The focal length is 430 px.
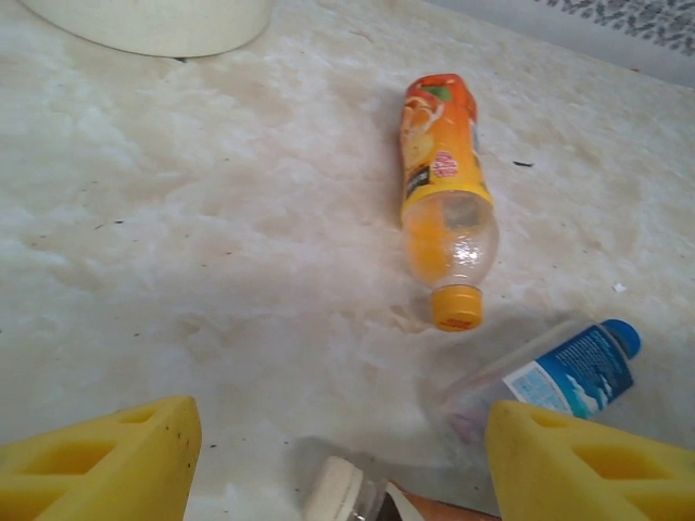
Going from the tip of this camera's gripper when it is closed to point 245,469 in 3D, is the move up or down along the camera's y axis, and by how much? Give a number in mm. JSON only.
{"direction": "down", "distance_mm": 67}

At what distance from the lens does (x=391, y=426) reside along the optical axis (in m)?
0.245

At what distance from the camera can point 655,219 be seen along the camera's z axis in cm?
45.2

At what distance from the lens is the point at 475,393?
0.228 m

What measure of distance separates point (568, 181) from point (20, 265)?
459 mm

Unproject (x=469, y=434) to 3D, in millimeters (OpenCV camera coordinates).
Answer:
(74, 97, 242)

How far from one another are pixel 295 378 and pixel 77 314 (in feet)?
0.391

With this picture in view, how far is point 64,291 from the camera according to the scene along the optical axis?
8.75 inches

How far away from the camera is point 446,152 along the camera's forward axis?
29.3 cm

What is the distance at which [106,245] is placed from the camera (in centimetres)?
24.2

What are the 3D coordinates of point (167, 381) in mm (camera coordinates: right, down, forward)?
(-88, 60, 217)

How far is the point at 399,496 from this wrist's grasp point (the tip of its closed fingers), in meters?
0.127

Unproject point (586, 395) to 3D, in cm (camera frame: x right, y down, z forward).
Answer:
(13.3, 7.1, 22.9)

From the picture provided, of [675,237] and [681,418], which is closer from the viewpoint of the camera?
[681,418]

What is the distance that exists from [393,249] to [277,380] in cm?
12.9

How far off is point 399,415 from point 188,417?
0.184 m

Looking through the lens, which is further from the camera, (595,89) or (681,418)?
(595,89)

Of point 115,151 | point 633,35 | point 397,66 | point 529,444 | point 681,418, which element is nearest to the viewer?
point 529,444

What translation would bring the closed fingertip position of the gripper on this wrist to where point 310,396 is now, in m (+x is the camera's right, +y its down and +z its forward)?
(-0.018, 0.040, 0.144)

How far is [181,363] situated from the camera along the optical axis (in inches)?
8.82

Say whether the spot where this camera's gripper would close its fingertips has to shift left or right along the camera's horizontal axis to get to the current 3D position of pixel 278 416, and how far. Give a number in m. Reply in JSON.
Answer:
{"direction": "left", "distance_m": 0.034}

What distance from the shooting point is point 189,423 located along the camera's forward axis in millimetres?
89

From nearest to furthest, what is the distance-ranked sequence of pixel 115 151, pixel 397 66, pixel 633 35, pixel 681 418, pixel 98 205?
pixel 98 205, pixel 115 151, pixel 681 418, pixel 397 66, pixel 633 35

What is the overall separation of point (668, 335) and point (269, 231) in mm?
350

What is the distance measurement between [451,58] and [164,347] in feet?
1.417

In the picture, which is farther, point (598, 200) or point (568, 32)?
point (568, 32)

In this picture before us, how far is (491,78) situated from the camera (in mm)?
482
